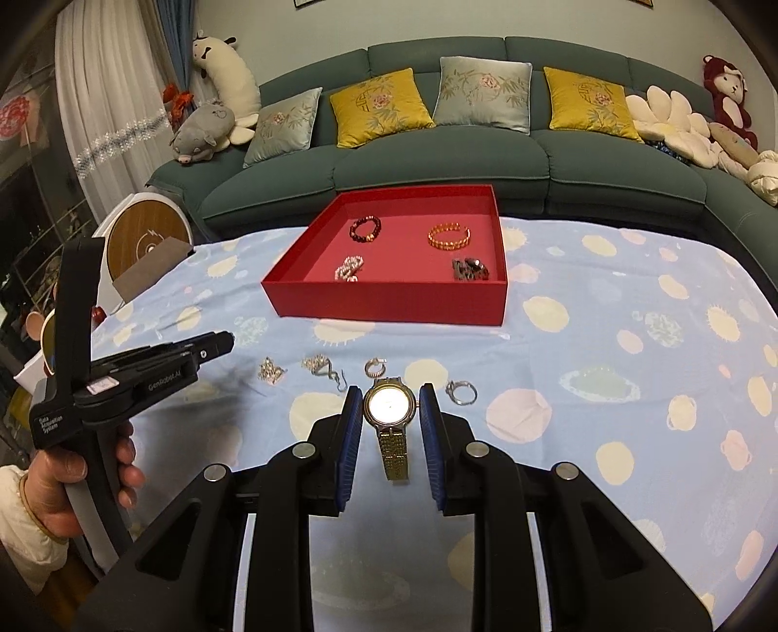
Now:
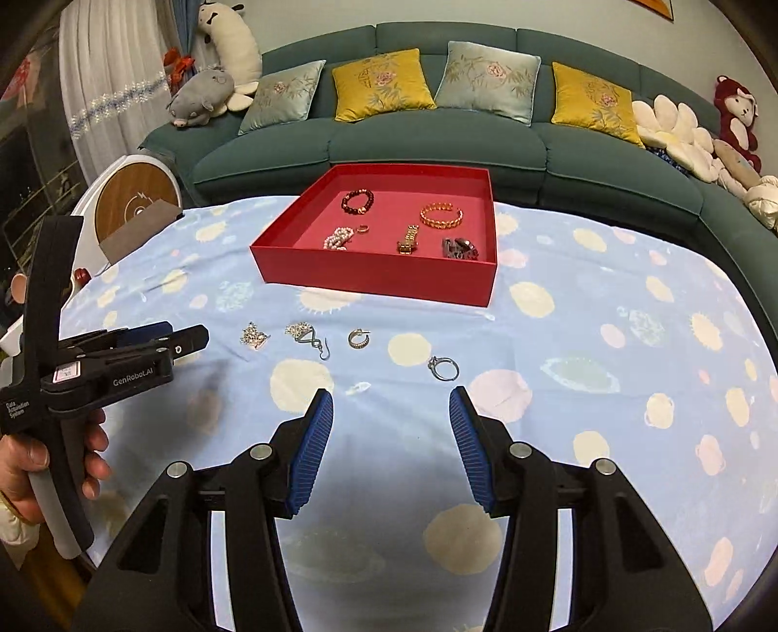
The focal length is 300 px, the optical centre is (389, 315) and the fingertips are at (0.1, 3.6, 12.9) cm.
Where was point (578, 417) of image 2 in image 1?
[600, 429]
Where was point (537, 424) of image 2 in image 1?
[558, 440]
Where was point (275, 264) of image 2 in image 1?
[287, 297]
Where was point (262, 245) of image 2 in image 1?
[273, 280]
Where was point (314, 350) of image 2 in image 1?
[332, 382]
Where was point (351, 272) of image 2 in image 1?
[364, 302]
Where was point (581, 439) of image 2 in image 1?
[604, 451]
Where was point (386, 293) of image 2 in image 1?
[400, 320]
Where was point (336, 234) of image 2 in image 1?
[346, 264]
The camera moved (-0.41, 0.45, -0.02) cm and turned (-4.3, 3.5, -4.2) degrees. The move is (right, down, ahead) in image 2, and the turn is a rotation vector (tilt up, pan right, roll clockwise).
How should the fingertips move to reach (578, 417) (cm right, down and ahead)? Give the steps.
Match in image 1: (600, 429)
Lens distortion: too large to triangulate
Depth by eye ≈ 17.8 cm
Right of the camera ≈ 13.9 cm
Down from the camera ≈ 7.5 cm
Offset = (right, down, depth) − fingertips = (13.9, 7.5, 17.8) − (0.1, 3.6, 12.9) = (13.8, 3.9, 4.9) cm
Would the fingertips close on that exact spot? no
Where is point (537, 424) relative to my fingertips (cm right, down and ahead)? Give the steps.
Match in image 1: (558, 440)
Lens distortion: too large to triangulate
Depth by eye ≈ 18.1 cm
Right of the camera ≈ 10.3 cm
Down from the camera ≈ 7.6 cm
Offset = (right, down, depth) − fingertips = (10.3, 7.6, 18.1) − (0.1, 3.6, 12.9) = (10.2, 4.0, 5.2) cm
Would the fingertips close on that exact spot? no
